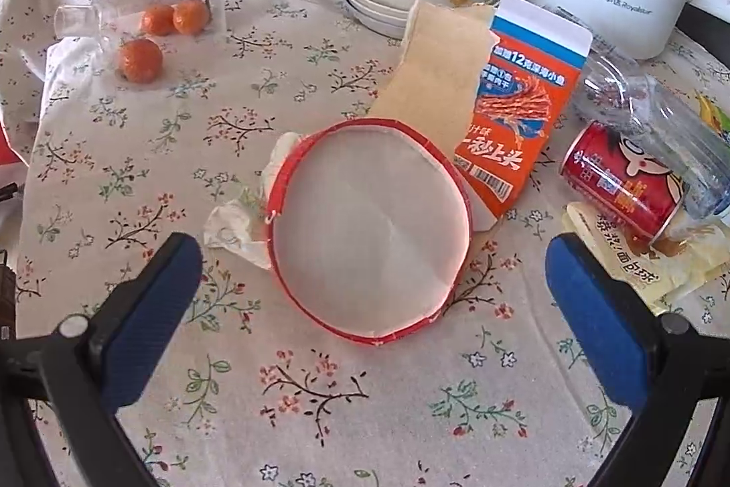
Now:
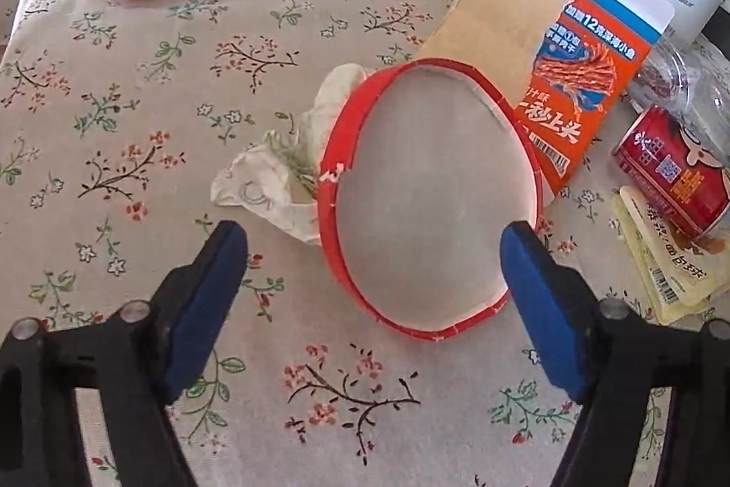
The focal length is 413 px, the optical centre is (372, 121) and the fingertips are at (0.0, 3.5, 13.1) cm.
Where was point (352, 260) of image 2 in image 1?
[293, 283]
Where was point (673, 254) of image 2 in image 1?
[625, 261]
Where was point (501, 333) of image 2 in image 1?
[443, 340]
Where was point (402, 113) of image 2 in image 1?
[334, 165]
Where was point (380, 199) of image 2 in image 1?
[317, 234]
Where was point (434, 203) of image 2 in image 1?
[368, 235]
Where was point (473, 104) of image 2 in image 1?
[402, 150]
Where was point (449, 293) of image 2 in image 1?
[386, 306]
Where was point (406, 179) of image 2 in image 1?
[341, 217]
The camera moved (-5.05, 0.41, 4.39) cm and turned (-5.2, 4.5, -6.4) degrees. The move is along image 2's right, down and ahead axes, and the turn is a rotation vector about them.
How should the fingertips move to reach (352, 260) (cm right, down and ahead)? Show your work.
In image 1: (293, 283)
Lens distortion: too large to triangulate
Depth ≈ 13.8 cm
Right of the camera ≈ -0.7 cm
Down from the camera ≈ 4.9 cm
From the fingertips = (right, down, depth) - fingertips = (-0.7, 4.9, 13.8) - (0.0, 3.5, 13.1) = (-0.7, 1.4, 0.7) cm
Would the fingertips close on that exact spot? maybe
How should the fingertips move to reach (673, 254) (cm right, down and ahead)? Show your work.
In image 1: (625, 261)
Lens distortion: too large to triangulate
Depth ≈ 19.6 cm
Right of the camera ≈ 18.7 cm
Down from the camera ≈ 8.3 cm
From the fingertips = (right, down, depth) - fingertips = (18.7, 8.3, 19.6) - (0.0, 3.5, 13.1) = (18.7, 4.8, 6.5) cm
Would the fingertips close on that exact spot? no
